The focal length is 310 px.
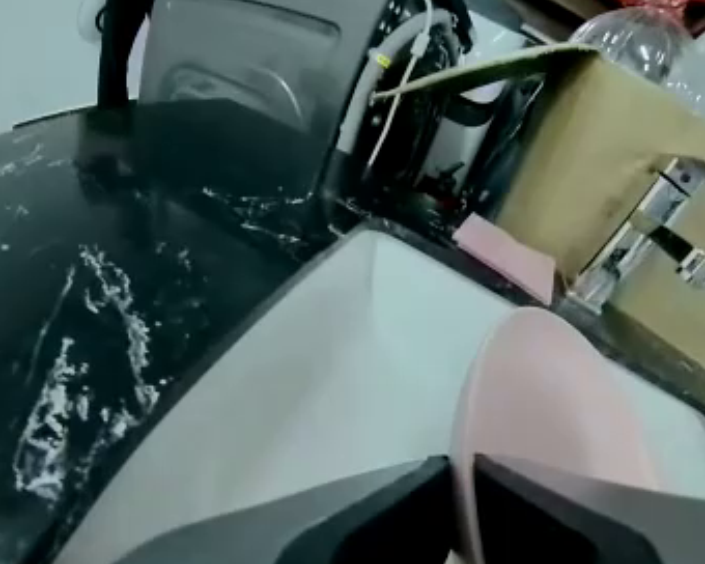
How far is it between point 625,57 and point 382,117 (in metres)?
0.376

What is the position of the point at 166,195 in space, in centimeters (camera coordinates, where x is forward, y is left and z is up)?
(19.0, 11.5, 5.2)

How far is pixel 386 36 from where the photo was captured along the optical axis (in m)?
0.403

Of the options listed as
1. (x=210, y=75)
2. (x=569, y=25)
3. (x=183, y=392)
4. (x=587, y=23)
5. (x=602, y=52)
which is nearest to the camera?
(x=183, y=392)

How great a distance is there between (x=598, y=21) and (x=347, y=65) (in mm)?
374

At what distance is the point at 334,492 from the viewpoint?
0.260 feet

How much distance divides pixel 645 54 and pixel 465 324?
0.441 meters

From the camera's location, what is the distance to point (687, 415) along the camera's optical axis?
7.28 inches

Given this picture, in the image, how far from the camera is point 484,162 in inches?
47.11

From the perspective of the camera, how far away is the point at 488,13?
82.3 centimetres

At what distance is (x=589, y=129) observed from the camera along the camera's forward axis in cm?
23.3

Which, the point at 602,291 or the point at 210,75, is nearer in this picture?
the point at 602,291

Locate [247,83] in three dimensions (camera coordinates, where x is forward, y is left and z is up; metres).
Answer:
(0.505, 0.193, 0.332)

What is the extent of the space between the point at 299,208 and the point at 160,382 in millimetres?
151

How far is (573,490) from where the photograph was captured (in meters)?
0.059

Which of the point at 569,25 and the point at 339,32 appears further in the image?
the point at 569,25

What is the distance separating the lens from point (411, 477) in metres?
0.087
